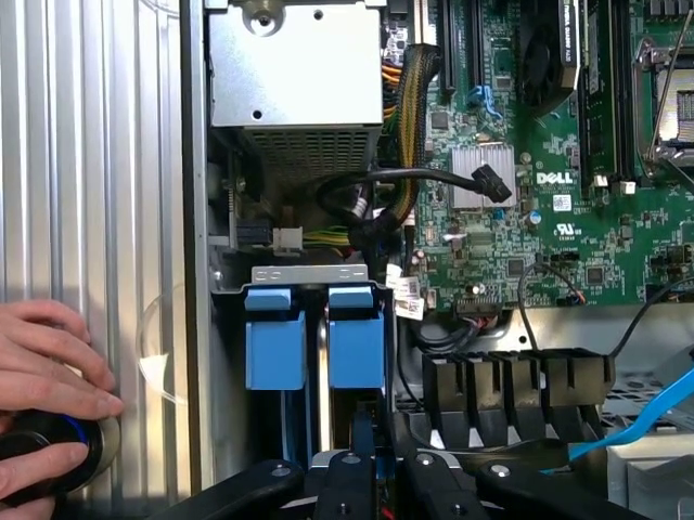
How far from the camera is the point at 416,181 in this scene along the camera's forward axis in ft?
0.754

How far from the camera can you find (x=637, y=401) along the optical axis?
288 millimetres

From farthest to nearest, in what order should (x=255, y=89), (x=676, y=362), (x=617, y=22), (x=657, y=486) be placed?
(x=617, y=22)
(x=676, y=362)
(x=657, y=486)
(x=255, y=89)

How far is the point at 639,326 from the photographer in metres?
0.325

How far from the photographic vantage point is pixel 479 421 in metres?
0.227

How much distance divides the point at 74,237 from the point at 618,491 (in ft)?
1.291

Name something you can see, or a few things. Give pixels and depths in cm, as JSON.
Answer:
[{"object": "ribbed panel", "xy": [97, 164], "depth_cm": 32.5}]

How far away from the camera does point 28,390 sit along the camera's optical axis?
0.257 metres

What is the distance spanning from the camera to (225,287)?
0.170 meters

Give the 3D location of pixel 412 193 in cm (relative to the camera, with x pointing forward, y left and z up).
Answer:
(23.1, -3.6, 3.9)

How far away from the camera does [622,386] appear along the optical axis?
0.321 meters

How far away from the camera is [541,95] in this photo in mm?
265

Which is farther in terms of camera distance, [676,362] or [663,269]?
[663,269]

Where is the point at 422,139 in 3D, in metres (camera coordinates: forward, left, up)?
(0.228, -0.041, 0.067)

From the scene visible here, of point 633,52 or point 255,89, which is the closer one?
point 255,89

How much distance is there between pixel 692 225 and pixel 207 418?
358mm

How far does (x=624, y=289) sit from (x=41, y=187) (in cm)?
44.5

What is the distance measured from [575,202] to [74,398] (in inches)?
14.71
